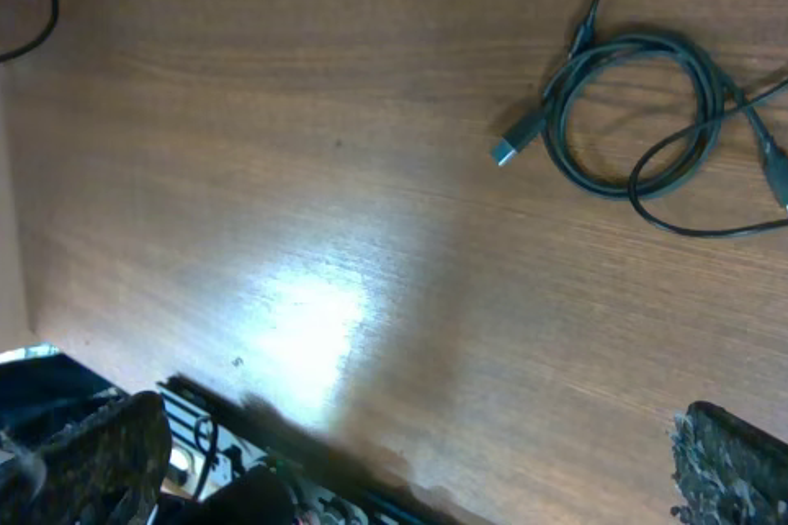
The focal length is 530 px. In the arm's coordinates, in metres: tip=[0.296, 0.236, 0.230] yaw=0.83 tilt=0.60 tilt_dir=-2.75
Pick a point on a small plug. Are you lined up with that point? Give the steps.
Small plug: pixel (528, 126)
Where the gripper would land, going straight down: (656, 229)
Error right in the image ~ -0.073 m
Error up in the image ~ 0.056 m
Image right, in the arm's axes = (cos(yaw), sin(yaw)) = (cos(0.83), sin(0.83)) = (0.675, 0.738)
Image up, in the arm's axes = (-sin(yaw), cos(yaw)) = (-0.738, 0.675)
Move = error right * image right + error up * image up = -0.073 * (0.675, 0.738) + 0.056 * (-0.738, 0.675) = (-0.091, -0.016) m
New position = tip + move = (0.296, 0.236) + (-0.091, -0.016) = (0.205, 0.220) m
Length of the move = sqrt((-0.091)**2 + (-0.016)**2) = 0.092 m
Lined up (within 0.02 m)? 0.092 >= 0.02, so no
